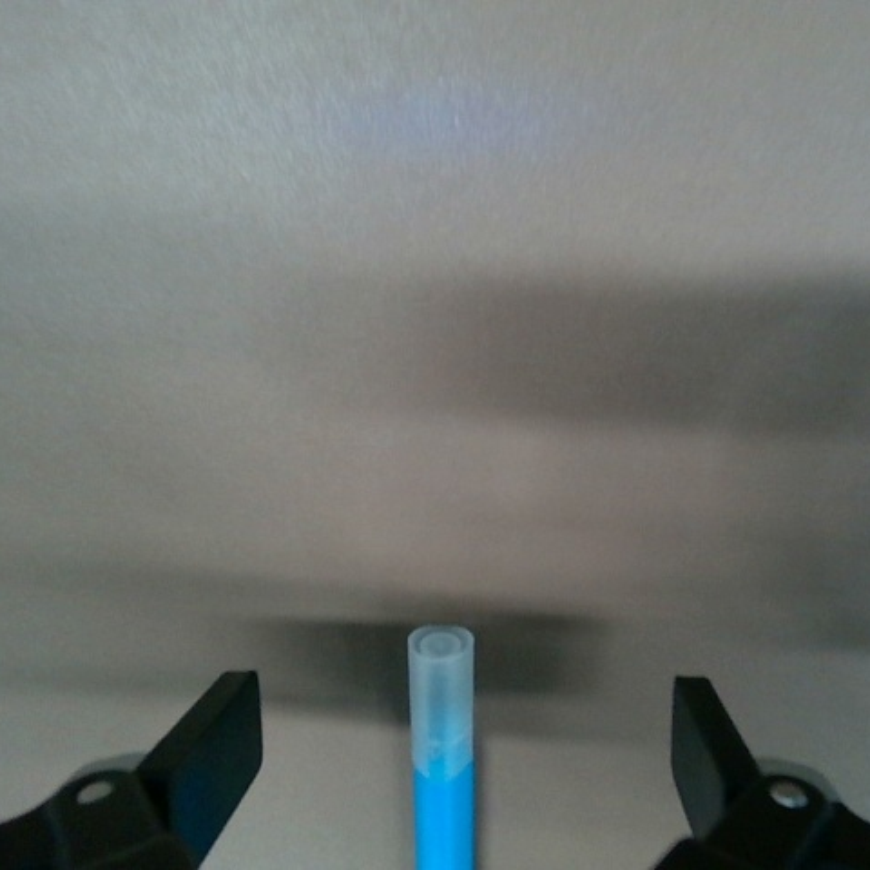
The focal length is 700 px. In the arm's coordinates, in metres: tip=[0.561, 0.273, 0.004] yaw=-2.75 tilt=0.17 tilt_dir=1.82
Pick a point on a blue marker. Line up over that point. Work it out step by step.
Blue marker: pixel (441, 771)
Where the gripper would land: (476, 680)
Offset right in the picture ≈ -0.010 m
Offset up in the picture ≈ -0.023 m
Picture right, in the arm's axes = (cos(yaw), sin(yaw)) = (cos(-2.75), sin(-2.75)) = (-0.924, -0.382)
Picture up, in the arm's axes = (-sin(yaw), cos(yaw)) = (0.382, -0.924)
Move = offset right · picture right + offset up · picture up = -0.010 · (-0.924, -0.382) + (-0.023) · (0.382, -0.924) = (0.000, 0.025) m
New position = tip + move = (0.561, 0.273) + (0.000, 0.025) = (0.561, 0.298) m
Distance to move = √(0.000² + 0.025²) = 0.025 m
Lined up to begin with (within 0.02 m)? 0.025 ≥ 0.02, so no
